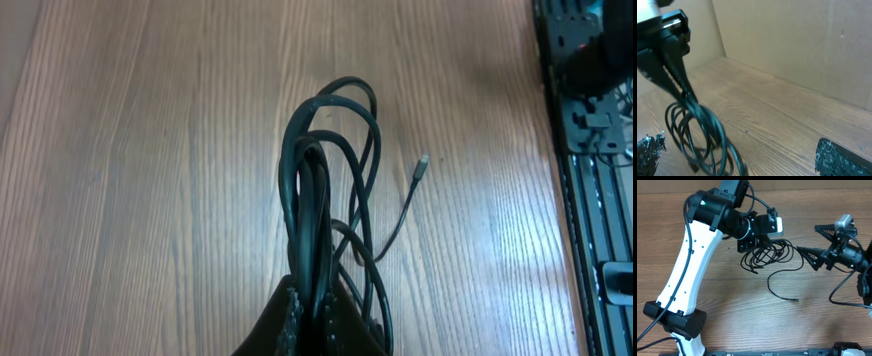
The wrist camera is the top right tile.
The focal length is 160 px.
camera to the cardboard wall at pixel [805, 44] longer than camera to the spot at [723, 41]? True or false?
False.

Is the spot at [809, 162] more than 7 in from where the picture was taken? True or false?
True.

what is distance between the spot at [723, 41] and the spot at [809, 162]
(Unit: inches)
33

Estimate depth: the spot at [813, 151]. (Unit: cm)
44

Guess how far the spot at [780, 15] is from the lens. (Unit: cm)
59

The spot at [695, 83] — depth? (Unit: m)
0.85

